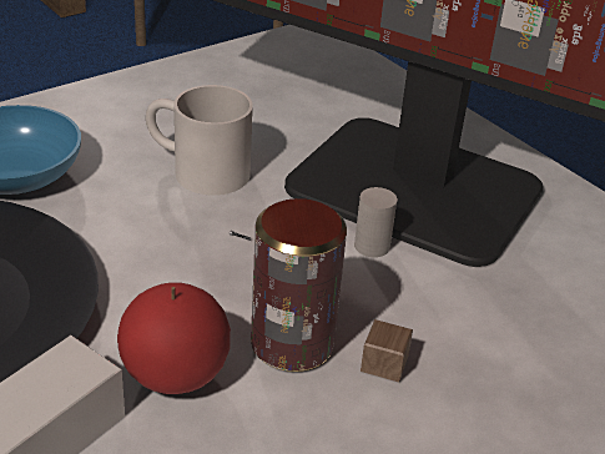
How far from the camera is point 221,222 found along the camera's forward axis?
88.2 cm

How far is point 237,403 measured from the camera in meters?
0.71

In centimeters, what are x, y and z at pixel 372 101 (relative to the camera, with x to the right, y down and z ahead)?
(7.9, -14.2, 108.0)

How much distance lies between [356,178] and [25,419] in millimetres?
429

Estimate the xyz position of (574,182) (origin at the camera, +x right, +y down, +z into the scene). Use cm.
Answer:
(27.6, -4.5, 97.2)

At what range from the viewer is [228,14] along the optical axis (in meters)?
2.86

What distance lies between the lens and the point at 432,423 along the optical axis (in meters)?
0.70

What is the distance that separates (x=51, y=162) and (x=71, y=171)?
22 millimetres

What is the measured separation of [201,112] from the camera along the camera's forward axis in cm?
93.9

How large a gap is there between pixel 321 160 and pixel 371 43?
13.6 centimetres

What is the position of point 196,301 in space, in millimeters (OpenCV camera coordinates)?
(-76, 53, 683)

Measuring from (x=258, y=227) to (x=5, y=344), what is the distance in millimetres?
222

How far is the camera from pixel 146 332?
0.67 meters

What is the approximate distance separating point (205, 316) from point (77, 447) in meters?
0.12

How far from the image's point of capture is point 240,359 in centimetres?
74.2

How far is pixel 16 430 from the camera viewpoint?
61.0 cm

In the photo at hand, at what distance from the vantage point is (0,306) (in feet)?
2.52
